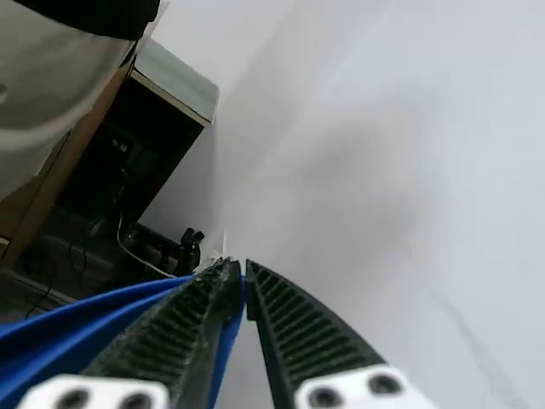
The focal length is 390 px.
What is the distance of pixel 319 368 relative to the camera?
8.3 centimetres

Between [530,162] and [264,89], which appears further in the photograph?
[264,89]

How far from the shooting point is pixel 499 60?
485 mm

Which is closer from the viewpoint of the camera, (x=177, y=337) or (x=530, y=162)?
(x=177, y=337)

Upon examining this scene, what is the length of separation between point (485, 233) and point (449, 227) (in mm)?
45

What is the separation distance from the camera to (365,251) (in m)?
0.560

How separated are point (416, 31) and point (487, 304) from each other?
1.519 ft

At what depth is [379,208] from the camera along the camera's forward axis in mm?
569

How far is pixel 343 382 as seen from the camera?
0.075 m

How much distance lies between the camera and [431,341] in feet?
1.401

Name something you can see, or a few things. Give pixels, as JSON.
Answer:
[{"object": "blue shirt", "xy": [77, 341]}]

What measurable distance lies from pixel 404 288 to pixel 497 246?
12.2cm

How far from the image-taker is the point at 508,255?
1.282ft

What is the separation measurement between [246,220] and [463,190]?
548 millimetres

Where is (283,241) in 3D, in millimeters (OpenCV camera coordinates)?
(31, 82, 752)

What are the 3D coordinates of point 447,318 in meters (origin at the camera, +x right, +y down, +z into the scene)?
(0.194, 0.128, 0.421)

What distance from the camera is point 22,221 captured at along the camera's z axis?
956mm
